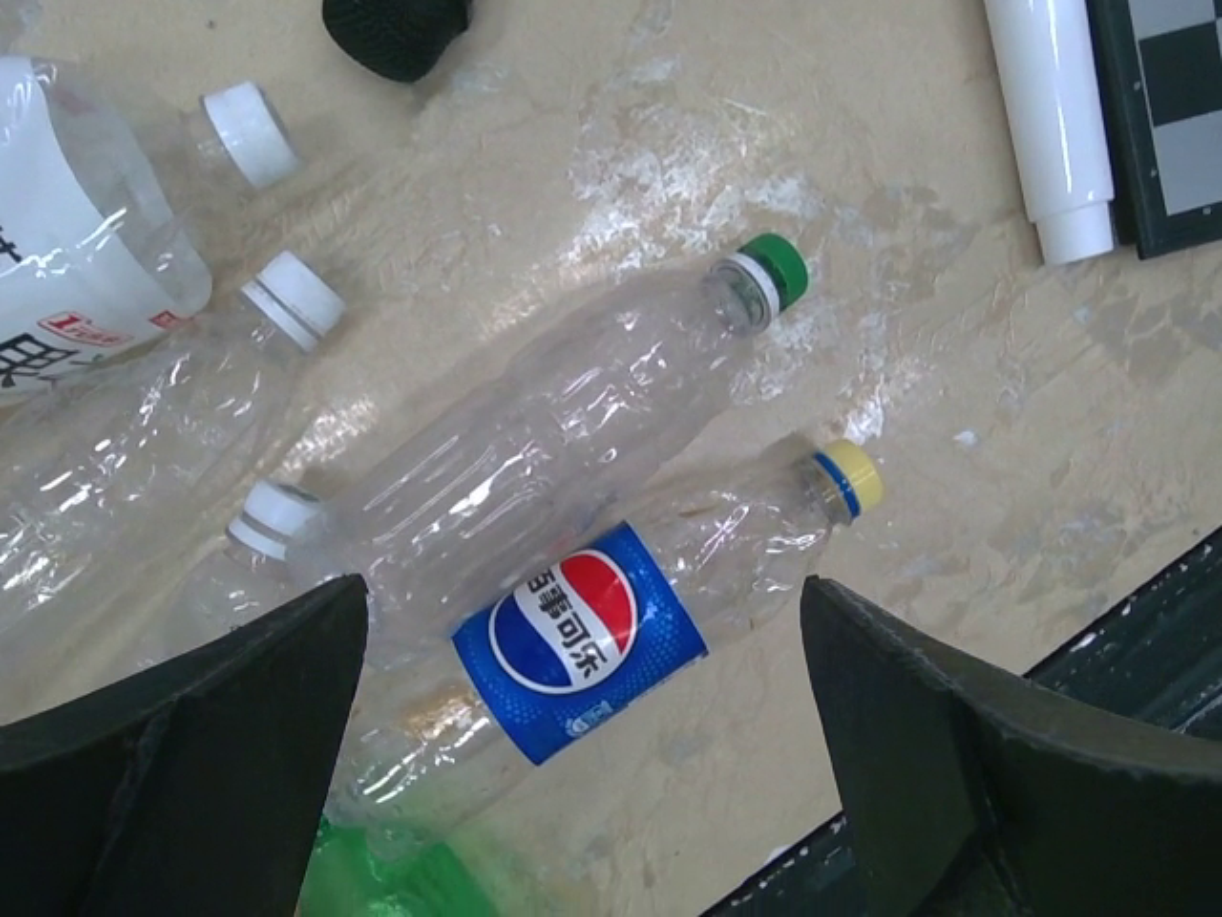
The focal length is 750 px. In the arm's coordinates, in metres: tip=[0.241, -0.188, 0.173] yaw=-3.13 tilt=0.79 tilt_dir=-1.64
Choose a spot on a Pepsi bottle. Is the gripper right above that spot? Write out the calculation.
Pepsi bottle: at (583, 640)
Where the gripper would land: (568, 517)
Gap right in the picture: about 0.006 m
Gap up in the picture: about -0.043 m
Picture right, in the arm's axes = (cos(yaw), sin(yaw)) = (cos(-3.13), sin(-3.13)) = (-1.000, -0.012)
Picture up, in the arm's axes = (-sin(yaw), cos(yaw)) = (0.012, -1.000)
Move = gap right * picture right + gap up * picture up = 0.006 * (-1.000, -0.012) + (-0.043) * (0.012, -1.000) = (-0.007, 0.043) m
Goal = tip + move = (0.241, -0.188) + (-0.007, 0.043) = (0.234, -0.145) m
Distance to move = sqrt((-0.007)^2 + 0.043^2) = 0.044 m
Lined up (within 0.02 m)? 0.044 >= 0.02, so no
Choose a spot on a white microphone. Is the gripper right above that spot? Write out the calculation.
White microphone: at (1051, 115)
Where the gripper would land: (568, 517)
Gap right in the picture: about 0.191 m
Gap up in the picture: about 0.156 m
Picture right, in the arm's axes = (cos(yaw), sin(yaw)) = (cos(-3.13), sin(-3.13)) = (-1.000, -0.012)
Picture up, in the arm's axes = (-sin(yaw), cos(yaw)) = (0.012, -1.000)
Move = gap right * picture right + gap up * picture up = 0.191 * (-1.000, -0.012) + 0.156 * (0.012, -1.000) = (-0.189, -0.158) m
Goal = tip + move = (0.241, -0.188) + (-0.189, -0.158) = (0.052, -0.346) m
Distance to move = sqrt((-0.189)^2 + (-0.158)^2) = 0.246 m
Lined up (within 0.02 m)? 0.246 >= 0.02, so no
